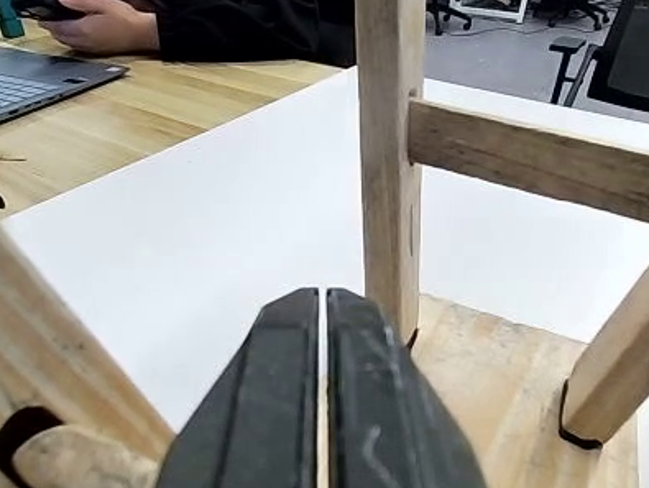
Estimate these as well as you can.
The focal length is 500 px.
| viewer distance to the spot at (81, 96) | 56.0 centimetres |
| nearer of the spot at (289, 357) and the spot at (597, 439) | the spot at (289, 357) |
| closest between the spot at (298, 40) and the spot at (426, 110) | the spot at (426, 110) |
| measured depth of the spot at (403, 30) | 15.9 centimetres |
